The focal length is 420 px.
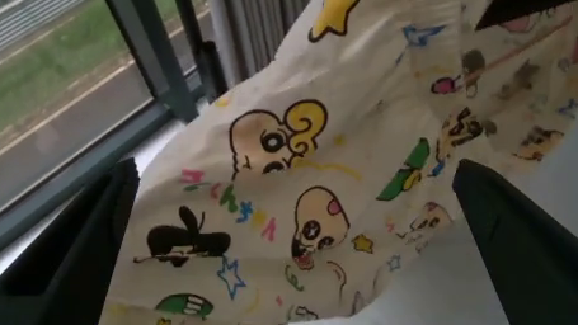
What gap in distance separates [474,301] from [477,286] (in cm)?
4.1

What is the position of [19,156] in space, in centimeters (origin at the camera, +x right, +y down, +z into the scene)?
(-77.0, -1.8, 112.7)

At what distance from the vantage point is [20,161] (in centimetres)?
113.5

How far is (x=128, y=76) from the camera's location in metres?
1.284

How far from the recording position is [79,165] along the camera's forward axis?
4.140 feet

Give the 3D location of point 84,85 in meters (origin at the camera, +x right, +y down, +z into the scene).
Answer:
(-0.602, -0.227, 1.183)

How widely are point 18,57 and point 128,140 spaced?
398mm

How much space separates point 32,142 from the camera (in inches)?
44.74

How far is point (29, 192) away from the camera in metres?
1.194

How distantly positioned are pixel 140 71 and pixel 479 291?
45.27 inches

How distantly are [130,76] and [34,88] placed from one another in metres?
0.288

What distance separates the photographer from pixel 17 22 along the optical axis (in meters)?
0.971

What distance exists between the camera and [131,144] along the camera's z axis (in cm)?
132.1

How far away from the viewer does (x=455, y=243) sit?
43.41 inches

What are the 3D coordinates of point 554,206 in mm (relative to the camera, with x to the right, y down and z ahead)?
(696, 116, 1134)

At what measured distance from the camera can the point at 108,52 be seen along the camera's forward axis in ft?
3.934
